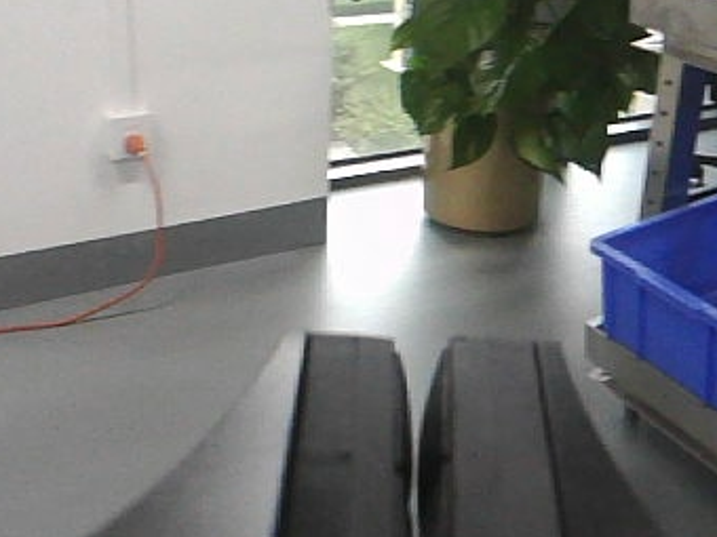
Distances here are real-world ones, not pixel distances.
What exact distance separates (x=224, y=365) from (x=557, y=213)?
1.057m

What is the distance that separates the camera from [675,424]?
1.554 meters

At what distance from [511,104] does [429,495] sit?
2.243 m

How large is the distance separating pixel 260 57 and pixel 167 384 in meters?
0.751

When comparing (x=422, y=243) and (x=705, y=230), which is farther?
(x=422, y=243)

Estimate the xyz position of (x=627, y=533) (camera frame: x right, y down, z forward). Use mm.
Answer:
(21, 21, 82)

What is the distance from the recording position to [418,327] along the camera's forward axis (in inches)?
81.91

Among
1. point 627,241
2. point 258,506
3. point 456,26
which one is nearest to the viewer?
point 258,506

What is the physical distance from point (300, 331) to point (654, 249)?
73.4 cm

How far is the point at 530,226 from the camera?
253.8cm

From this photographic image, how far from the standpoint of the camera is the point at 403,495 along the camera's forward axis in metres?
0.090

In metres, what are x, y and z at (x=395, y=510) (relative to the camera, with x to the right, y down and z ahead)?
(0.003, 0.020, 0.087)

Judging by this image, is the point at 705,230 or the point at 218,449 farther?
the point at 705,230

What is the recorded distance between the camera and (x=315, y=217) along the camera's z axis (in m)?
2.423

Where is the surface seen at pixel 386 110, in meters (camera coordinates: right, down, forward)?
(0.070, -0.382, 2.484)

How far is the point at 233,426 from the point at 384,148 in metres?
2.464

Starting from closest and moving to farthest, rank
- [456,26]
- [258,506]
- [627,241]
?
[258,506] → [627,241] → [456,26]

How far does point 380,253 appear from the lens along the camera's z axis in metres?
2.374

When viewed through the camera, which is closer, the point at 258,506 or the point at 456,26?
the point at 258,506

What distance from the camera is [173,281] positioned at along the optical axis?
2.230m

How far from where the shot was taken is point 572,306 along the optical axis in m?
2.184

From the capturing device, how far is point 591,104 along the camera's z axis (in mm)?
2197

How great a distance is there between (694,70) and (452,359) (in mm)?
1581
